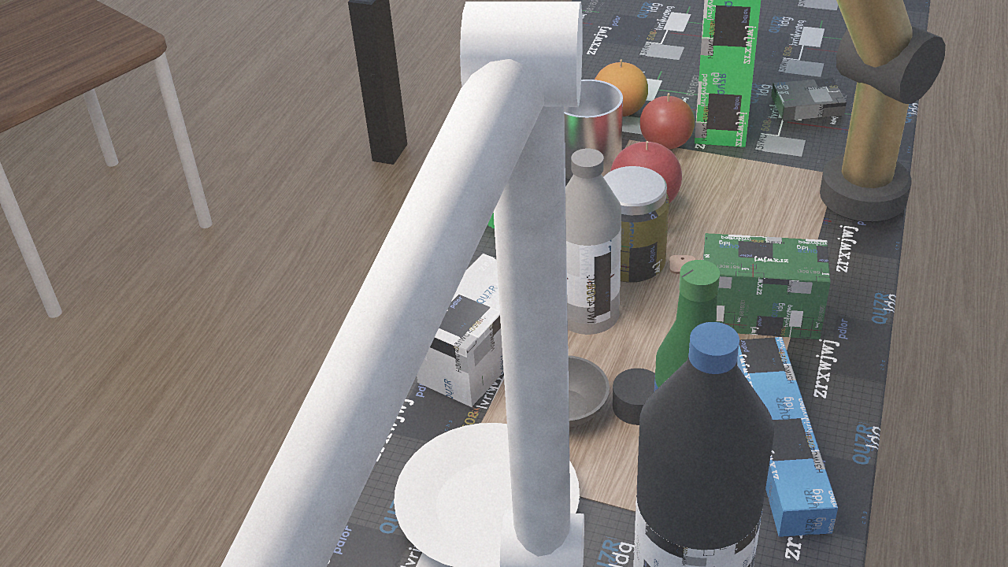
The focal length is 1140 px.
Prompt: Give me the range from the camera to the box at [770, 283]. [centimeters] A rough figure will do. Don't use digits.
Response: one hundred ten centimetres

Prompt: i need the depth for the jar at [641, 221]
[centimeters] A rough figure will do. Don't use digits.
Response: one hundred fifteen centimetres

Prompt: Distance of the bottle at [592, 246] from the lens in centimeters? A rough figure will do. Don't use digits.
Response: one hundred eight centimetres

Prompt: Which is the far one, the spot at pixel [668, 254] or the spot at pixel [38, 5]?
Response: the spot at pixel [38, 5]

Prompt: For this image, determine the depth of the spot at pixel [254, 112]. [centimeters] A rough figure will do. Don't use digits.
Response: two hundred eighty-eight centimetres

Prompt: Along the viewing direction, how far away is the spot at pixel [324, 75] in centimeters? A rough figure will do. Don't use digits.
Response: three hundred one centimetres

